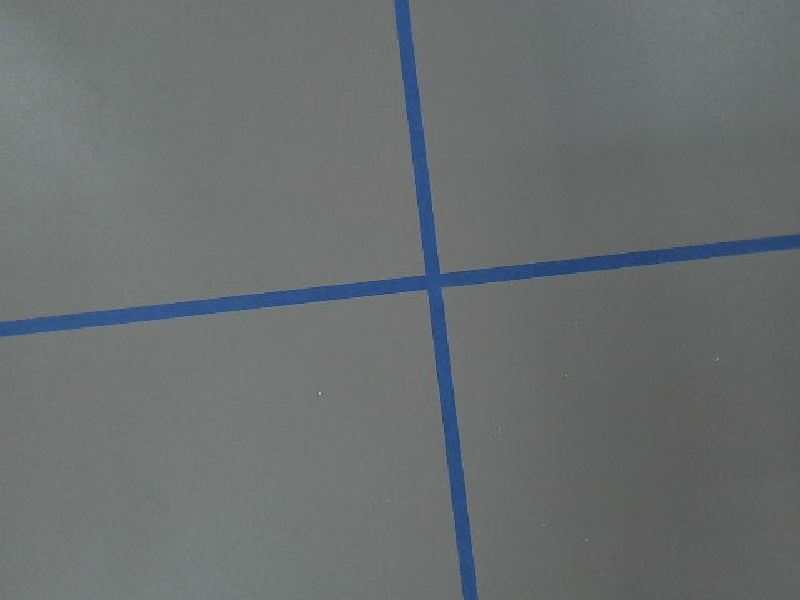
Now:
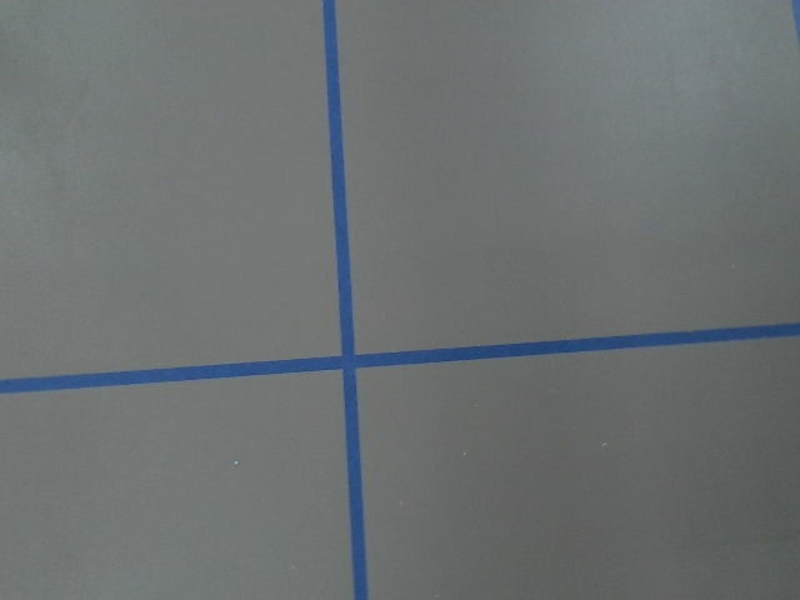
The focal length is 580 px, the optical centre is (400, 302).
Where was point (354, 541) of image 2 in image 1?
[449, 473]
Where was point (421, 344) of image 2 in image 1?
[512, 259]
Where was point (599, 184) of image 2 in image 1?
[703, 72]
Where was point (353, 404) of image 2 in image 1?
[440, 327]
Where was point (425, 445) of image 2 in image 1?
[521, 368]
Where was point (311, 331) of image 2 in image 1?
[391, 250]
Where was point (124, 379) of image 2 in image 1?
[192, 310]
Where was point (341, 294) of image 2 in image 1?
[422, 207]
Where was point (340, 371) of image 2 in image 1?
[425, 292]
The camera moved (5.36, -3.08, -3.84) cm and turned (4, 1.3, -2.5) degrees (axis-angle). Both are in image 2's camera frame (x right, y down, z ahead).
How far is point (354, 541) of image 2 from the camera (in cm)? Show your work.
In image 1: (449, 473)
Lens distortion: small
Without the rotation = (449, 473) rotated by (-4, -1.3, 2.5) degrees = (428, 519)
Disparity in x = 428 − 354 = 74 px
Pixels from centre = 428 − 400 = 28 px
Depth = (focal length × move right − pixels from centre × move ahead) ÷ disparity = (580 × 5.36 − 28 × (-3.84)) ÷ 74 = (3108.8 − (-107.52)) ÷ 74 = 3216.32 ÷ 74 = 43.5 cm
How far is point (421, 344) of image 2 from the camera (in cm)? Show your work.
In image 1: (512, 259)
Lens distortion: small
Without the rotation = (512, 259) rotated by (-4, -1.3, 2.5) degrees = (499, 304)
Disparity in x = 499 − 421 = 78 px
Pixels from centre = 499 − 400 = 99 px
Depth = (focal length × move right − pixels from centre × move ahead) ÷ disparity = (580 × 5.36 − 99 × (-3.84)) ÷ 78 = (3108.8 − (-380.16)) ÷ 78 = 3488.96 ÷ 78 = 44.7 cm
